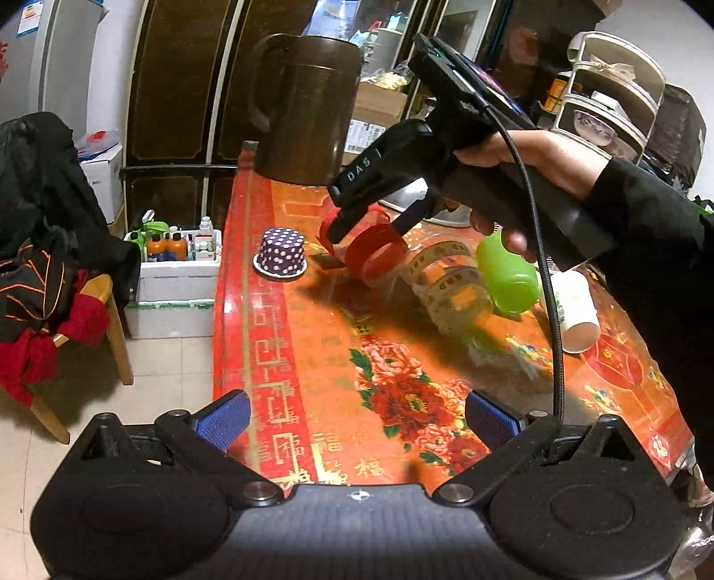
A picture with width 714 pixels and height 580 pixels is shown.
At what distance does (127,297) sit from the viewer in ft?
2.70

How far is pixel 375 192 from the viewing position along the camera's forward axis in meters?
0.23

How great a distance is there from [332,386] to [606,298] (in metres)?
0.62

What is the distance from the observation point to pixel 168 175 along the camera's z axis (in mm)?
950

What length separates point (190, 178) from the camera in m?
0.99

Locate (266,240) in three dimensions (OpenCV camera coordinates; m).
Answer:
(-0.080, -0.066, 0.280)

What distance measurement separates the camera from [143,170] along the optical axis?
89.4 centimetres

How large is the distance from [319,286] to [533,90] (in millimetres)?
1575

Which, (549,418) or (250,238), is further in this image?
(250,238)

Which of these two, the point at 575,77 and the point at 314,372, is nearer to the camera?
the point at 314,372

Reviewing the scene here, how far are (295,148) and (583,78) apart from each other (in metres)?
0.67

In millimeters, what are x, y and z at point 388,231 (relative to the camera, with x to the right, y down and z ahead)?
(27, -73, 278)

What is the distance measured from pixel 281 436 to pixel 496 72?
4.880 ft

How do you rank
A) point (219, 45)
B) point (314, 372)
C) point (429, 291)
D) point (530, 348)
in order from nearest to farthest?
point (314, 372) → point (429, 291) → point (530, 348) → point (219, 45)

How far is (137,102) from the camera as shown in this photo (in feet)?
2.38

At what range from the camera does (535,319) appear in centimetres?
37.1

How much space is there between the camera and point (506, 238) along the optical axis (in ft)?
0.67

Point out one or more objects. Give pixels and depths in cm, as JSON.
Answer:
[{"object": "dark jug", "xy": [304, 107], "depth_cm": 44.3}, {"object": "purple dotted paper cup", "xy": [280, 253], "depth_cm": 28.2}, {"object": "green cup", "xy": [507, 272], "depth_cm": 32.8}, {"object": "white cup", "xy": [574, 310], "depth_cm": 30.9}, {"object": "red patterned table", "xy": [313, 357], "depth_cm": 23.5}]
